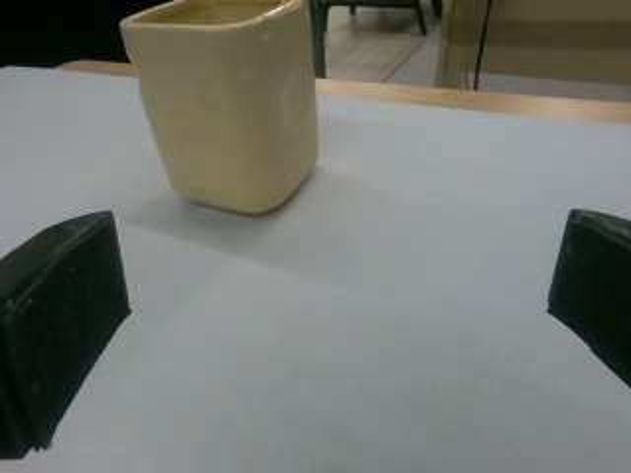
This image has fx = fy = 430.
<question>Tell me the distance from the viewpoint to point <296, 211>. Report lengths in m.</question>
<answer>0.266 meters</answer>
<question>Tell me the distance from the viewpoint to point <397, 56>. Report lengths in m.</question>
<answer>2.701 meters</answer>
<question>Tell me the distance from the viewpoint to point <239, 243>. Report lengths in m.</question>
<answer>0.245 meters</answer>
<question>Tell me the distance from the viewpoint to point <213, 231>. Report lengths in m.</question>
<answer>0.256 meters</answer>
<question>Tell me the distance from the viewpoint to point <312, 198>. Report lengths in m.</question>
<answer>0.277 meters</answer>
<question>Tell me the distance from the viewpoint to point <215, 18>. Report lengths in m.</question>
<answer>0.270 meters</answer>
